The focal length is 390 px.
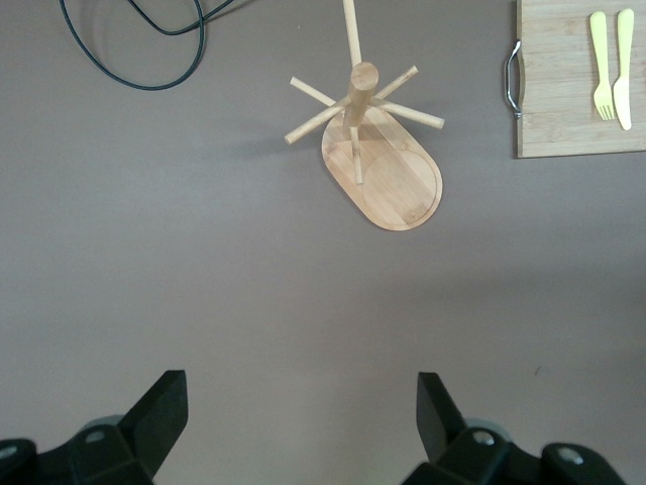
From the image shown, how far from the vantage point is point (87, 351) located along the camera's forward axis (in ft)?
2.208

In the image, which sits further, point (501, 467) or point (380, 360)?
point (380, 360)

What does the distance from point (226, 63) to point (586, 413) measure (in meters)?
0.845

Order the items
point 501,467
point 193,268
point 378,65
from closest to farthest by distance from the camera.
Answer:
point 501,467
point 378,65
point 193,268

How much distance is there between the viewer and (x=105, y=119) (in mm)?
631

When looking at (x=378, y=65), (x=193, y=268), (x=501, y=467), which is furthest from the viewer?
(x=193, y=268)

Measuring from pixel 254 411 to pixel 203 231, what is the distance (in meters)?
0.324

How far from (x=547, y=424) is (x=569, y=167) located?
0.441 meters

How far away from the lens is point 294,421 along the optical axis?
0.682m

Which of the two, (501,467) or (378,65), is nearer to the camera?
(501,467)

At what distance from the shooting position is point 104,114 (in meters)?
0.630

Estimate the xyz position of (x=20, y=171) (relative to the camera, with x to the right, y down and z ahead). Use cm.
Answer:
(-50.5, -12.5, 64.1)

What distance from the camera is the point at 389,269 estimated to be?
2.135 feet

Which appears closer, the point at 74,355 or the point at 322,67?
the point at 322,67

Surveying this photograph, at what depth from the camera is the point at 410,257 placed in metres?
0.648

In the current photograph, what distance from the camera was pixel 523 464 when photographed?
0.102 meters

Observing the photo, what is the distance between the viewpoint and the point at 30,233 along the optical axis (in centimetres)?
65.2

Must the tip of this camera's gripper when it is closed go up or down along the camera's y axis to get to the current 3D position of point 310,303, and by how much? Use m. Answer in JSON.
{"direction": "down", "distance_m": 0.033}

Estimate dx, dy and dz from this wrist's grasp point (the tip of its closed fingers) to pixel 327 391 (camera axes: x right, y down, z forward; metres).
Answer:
(0.013, 0.188, 0.511)

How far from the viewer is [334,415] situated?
68.0cm

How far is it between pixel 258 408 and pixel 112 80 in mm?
598

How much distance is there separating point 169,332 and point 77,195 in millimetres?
275

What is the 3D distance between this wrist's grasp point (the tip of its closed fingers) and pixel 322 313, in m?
0.499

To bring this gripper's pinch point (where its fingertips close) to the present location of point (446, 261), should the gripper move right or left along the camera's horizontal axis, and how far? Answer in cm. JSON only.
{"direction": "right", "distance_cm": 21.0}

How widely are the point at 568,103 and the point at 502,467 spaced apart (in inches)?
26.22

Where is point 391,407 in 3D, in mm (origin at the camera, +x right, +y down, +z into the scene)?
(113, 279, 677)

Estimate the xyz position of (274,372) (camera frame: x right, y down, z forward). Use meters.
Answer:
(-0.090, 0.216, 0.673)
